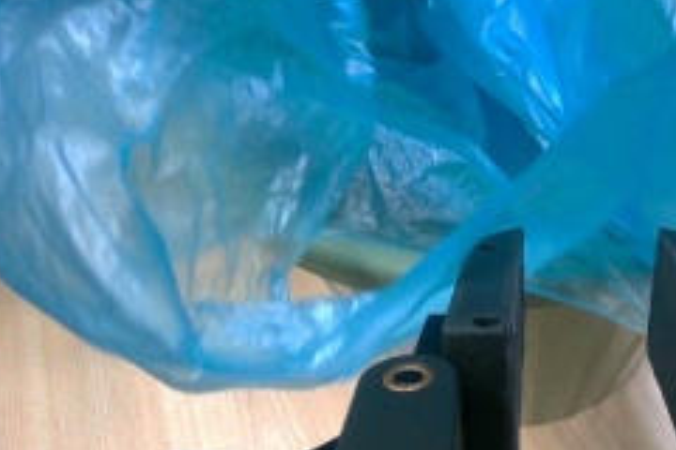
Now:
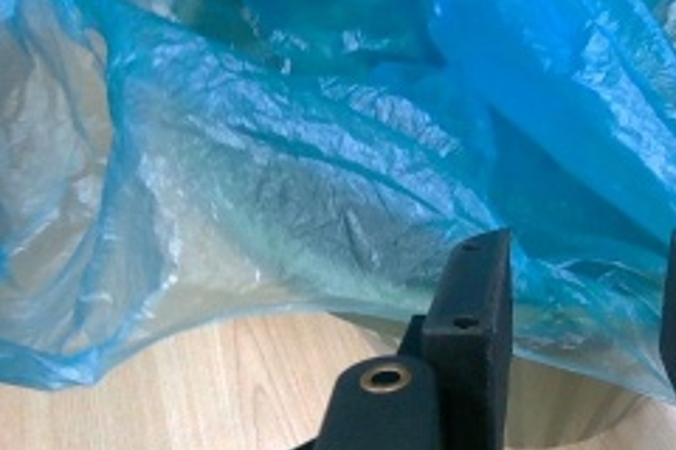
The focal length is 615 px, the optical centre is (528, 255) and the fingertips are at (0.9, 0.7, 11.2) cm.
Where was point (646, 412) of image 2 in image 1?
[629, 385]
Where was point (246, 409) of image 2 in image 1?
[240, 393]
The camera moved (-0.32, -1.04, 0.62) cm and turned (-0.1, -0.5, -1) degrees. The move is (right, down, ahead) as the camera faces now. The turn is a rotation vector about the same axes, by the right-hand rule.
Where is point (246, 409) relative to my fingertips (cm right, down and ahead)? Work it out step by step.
Same point in image 1: (240, 393)
Lens distortion: small
With the camera's turn undone = (240, 393) rotated by (0.1, 0.5, 1) degrees = (244, 386)
Parallax in y = 386 - 409 = -23 px
Pixels from centre = 386 - 255 = 131 px
Depth = (focal length * move down - pixels from centre * move ahead) / parallax = (615 * (-1.04) - 131 * 0.62) / (-23) = (-639.6 - 81.22) / (-23) = -720.82 / (-23) = 31.3 cm
Right of the camera: about -14.5 cm
Down from the camera: about 7.9 cm
From the fingertips = (right, down, depth) - fingertips = (-14.5, 7.9, 31.3) - (0.9, 0.7, 11.2) = (-15.4, 7.2, 20.1) cm
Would the fingertips close on that exact spot? no
